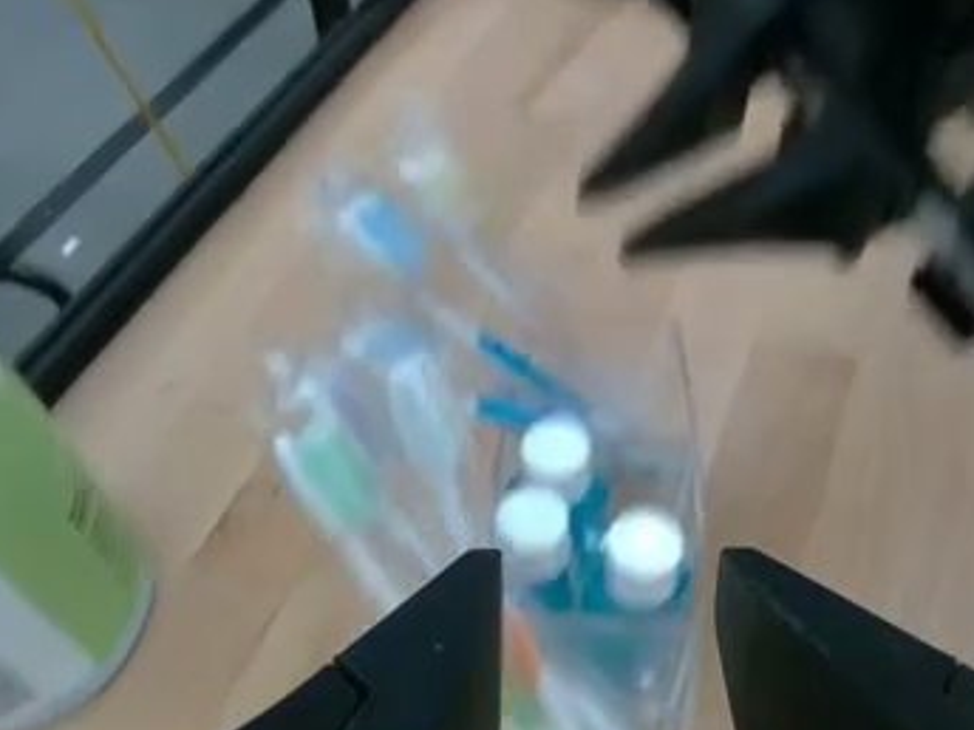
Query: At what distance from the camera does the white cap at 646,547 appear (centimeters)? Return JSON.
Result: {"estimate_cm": 26.7}
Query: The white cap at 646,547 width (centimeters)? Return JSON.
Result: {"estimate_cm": 2.2}
